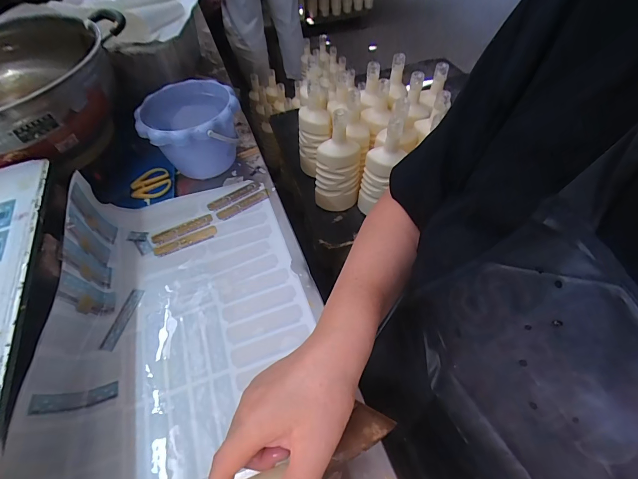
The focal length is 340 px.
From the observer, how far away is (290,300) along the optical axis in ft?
1.433

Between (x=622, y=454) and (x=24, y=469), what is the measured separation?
0.469 m

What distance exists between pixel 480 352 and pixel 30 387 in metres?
0.427

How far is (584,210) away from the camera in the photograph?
190 mm

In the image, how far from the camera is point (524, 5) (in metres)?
0.222

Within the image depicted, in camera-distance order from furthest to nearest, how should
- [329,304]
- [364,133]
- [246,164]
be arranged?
1. [364,133]
2. [246,164]
3. [329,304]

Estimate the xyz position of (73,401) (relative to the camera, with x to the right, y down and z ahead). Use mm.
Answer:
(-269, 177, 368)

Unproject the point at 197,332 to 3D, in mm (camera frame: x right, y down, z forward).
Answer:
(-150, 115, 415)

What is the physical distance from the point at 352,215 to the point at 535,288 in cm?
68.7

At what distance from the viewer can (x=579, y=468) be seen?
0.198 metres

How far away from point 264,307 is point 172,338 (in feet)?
0.387

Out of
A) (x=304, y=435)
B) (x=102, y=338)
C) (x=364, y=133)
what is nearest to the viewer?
(x=304, y=435)

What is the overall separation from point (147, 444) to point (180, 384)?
6.2 centimetres

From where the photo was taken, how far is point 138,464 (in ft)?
1.120

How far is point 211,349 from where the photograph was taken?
403 millimetres

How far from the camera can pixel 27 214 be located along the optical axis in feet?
1.211

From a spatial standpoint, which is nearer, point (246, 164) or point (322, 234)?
point (246, 164)

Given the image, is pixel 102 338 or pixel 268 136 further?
pixel 268 136

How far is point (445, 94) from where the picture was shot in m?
0.746

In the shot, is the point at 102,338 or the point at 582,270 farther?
the point at 102,338

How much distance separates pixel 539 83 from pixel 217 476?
332mm

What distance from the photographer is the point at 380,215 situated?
0.370 m

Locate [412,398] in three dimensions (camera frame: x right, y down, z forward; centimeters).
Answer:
(9.4, 15.8, 33.6)
